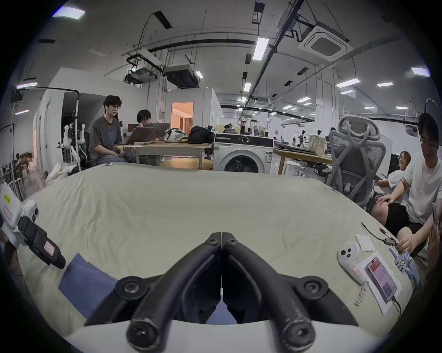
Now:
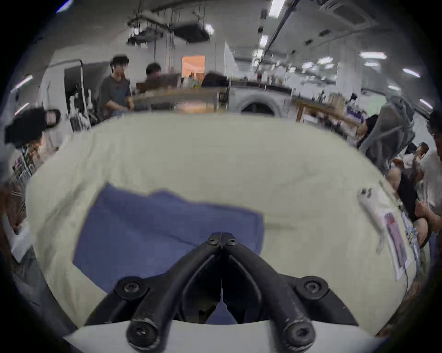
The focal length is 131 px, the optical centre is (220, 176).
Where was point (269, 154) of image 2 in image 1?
[250, 229]
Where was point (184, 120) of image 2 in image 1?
[169, 182]
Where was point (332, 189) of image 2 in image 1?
[310, 257]
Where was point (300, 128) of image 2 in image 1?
[285, 180]
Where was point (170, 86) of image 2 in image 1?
[158, 138]
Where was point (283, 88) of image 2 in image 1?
[265, 138]
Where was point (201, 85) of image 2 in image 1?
[188, 139]
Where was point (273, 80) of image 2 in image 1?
[255, 131]
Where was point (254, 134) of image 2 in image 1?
[236, 202]
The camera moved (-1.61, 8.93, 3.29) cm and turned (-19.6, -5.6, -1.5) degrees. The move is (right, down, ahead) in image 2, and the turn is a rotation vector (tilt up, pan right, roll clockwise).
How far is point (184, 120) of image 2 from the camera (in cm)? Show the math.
In image 1: (169, 182)
Lens distortion: too large to triangulate
Estimated depth ≈ 61.7 cm
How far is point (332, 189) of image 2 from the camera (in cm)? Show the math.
In image 1: (310, 257)
Lens distortion: too large to triangulate
Estimated depth ≈ 22.8 cm
